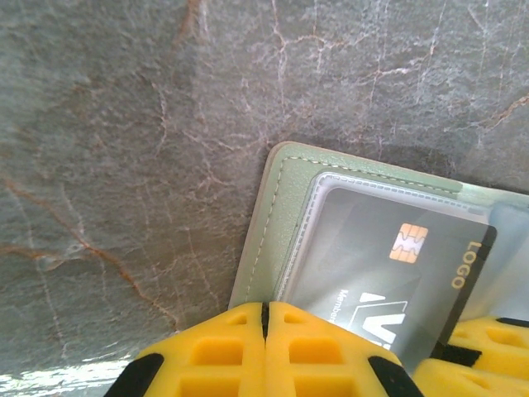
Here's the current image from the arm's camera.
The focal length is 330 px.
To center on the dark credit card, the arm must translate right.
The range from the camera to the dark credit card is 9 cm.
Seen from the hand camera, aiming at the dark credit card calls for a shift up.
